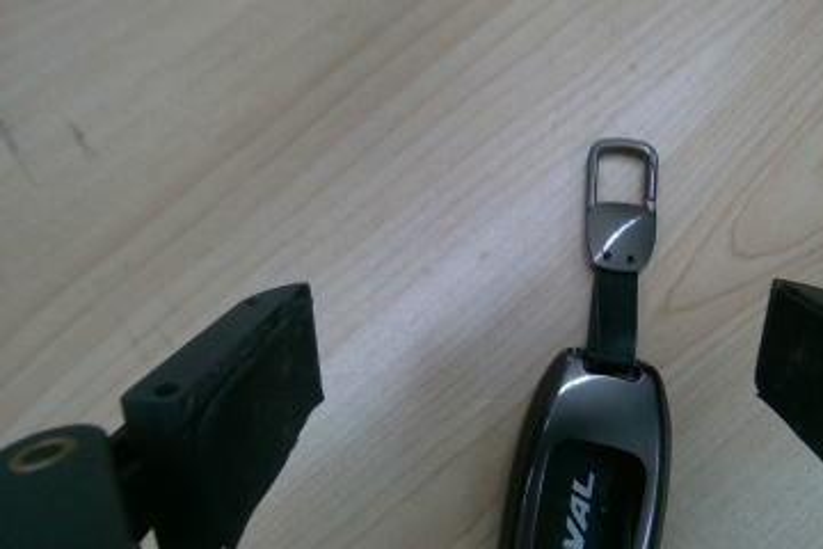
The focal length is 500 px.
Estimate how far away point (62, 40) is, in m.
0.176
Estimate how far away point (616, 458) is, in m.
0.132
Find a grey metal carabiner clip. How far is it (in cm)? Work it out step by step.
Position in the image: (620, 223)
Edges: (588, 205), (654, 205)
Apparent span = 654 - 588 = 66 px
Actual span ≈ 2.1 cm
Depth = focal length · actual span / apparent span = 500 · 2.1 / 66 = 15.9 cm
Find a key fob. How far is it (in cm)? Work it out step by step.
Position in the image: (590, 472)
Edges: (519, 445), (666, 466)
Apparent span = √((666 - 519)² + (466 - 445)²) = 148 px
Actual span ≈ 3.9 cm
Depth = focal length · actual span / apparent span = 500 · 3.9 / 148 = 13.2 cm
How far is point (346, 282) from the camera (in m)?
0.157
